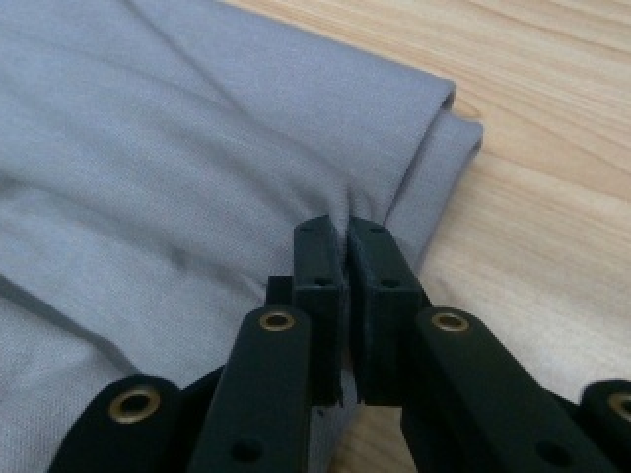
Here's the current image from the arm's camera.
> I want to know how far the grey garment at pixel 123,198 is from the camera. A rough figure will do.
4 in
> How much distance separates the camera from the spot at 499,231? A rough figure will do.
5 in
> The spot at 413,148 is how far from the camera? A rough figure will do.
4 in
